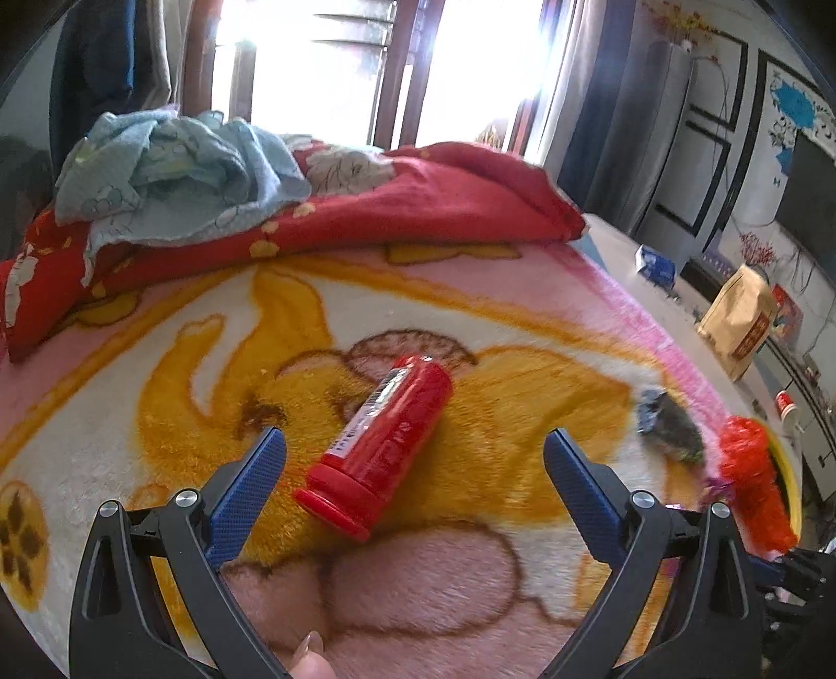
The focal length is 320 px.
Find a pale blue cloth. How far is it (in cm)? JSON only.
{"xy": [173, 172], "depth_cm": 20.4}
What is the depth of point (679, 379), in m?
0.239
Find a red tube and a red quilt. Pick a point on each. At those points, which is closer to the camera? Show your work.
Red tube: pixel (386, 444), depth: about 12.5 cm
Red quilt: pixel (418, 208), depth: about 29.9 cm
Comparison: 12.5 < 29.9
Closer: red tube
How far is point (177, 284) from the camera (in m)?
0.213
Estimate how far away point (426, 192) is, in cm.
31.9
